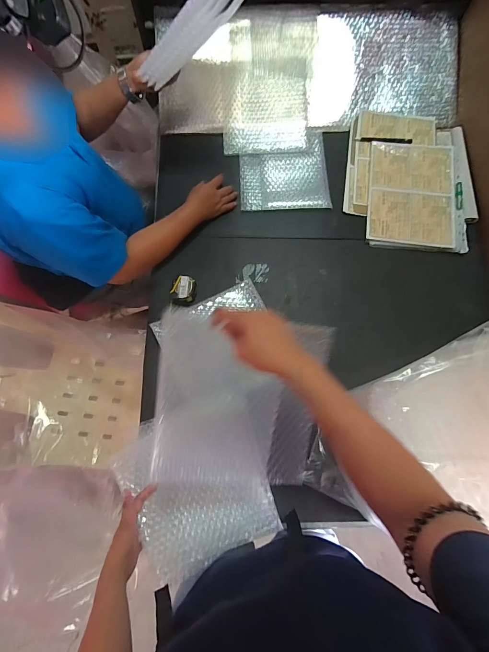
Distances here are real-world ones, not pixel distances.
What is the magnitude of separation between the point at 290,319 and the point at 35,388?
77.1cm

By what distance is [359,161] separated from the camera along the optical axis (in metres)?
0.855

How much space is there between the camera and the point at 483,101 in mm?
780

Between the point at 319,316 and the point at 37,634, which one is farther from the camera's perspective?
the point at 37,634

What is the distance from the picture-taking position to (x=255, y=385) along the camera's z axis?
685 mm

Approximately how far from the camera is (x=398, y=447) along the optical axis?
1.108 ft

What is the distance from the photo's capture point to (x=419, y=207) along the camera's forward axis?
808mm

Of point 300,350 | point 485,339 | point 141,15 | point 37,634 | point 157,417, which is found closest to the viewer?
point 300,350

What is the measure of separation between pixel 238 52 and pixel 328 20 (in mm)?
251

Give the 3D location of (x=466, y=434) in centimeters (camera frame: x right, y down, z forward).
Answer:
(31.3, 15.2, 44.9)

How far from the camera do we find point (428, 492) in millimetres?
309

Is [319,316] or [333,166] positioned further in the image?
[333,166]

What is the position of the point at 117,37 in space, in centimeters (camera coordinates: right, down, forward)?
(-40.4, -92.1, 101.8)

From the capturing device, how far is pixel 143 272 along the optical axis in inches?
28.99

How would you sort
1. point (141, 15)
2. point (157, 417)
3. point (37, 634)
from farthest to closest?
point (37, 634) > point (141, 15) > point (157, 417)

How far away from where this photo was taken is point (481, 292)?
0.754 m

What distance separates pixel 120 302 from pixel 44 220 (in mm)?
395

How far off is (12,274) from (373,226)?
931 mm

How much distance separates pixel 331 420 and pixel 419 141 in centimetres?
87.5

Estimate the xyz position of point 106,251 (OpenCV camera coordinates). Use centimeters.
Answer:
(-28.9, -15.5, 66.7)

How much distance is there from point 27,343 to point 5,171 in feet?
4.377

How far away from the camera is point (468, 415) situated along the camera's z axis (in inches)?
17.87

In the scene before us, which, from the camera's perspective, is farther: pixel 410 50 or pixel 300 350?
pixel 410 50
